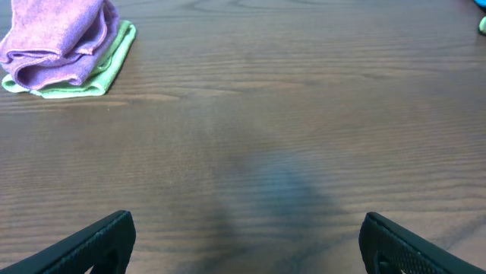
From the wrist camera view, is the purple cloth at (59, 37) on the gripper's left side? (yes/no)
yes

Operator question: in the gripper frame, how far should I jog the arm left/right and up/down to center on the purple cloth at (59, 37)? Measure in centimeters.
19.7 cm to the left, then 5.3 cm up

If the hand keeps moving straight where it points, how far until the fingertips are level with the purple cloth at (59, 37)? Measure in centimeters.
20.9 cm

